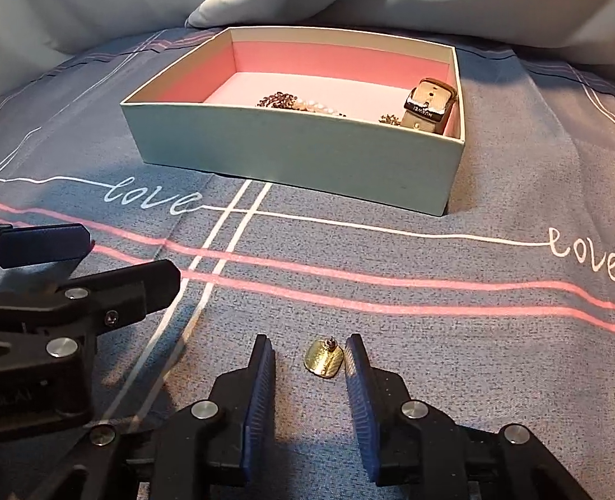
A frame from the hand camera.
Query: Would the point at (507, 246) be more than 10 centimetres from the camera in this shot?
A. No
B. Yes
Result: B. Yes
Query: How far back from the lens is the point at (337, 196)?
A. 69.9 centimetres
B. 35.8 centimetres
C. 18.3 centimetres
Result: C. 18.3 centimetres
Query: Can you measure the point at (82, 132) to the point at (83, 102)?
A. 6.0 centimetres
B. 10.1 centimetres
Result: B. 10.1 centimetres
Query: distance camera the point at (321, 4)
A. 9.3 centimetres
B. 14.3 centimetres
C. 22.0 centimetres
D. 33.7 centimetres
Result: D. 33.7 centimetres
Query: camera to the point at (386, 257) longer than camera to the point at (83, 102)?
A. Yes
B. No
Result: B. No
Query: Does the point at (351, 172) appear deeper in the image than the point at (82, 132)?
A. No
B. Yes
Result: A. No
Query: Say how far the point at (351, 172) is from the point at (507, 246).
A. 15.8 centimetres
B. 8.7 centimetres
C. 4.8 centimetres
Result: B. 8.7 centimetres
